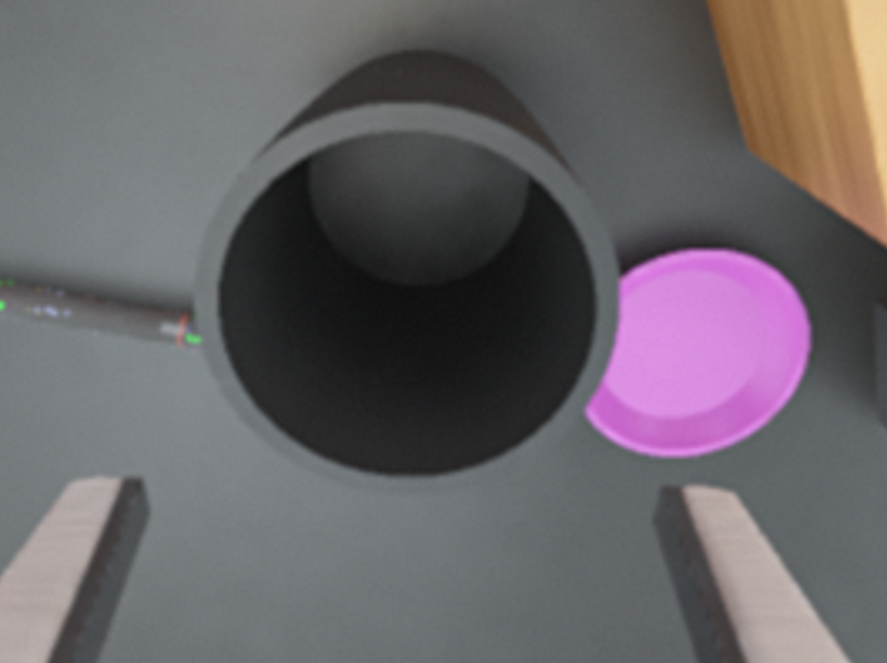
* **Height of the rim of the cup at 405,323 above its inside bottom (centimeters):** 8.6
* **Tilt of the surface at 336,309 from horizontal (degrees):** 88
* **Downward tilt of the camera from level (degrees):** 64
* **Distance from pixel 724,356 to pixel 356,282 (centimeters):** 10.8
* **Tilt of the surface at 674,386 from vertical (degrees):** 90
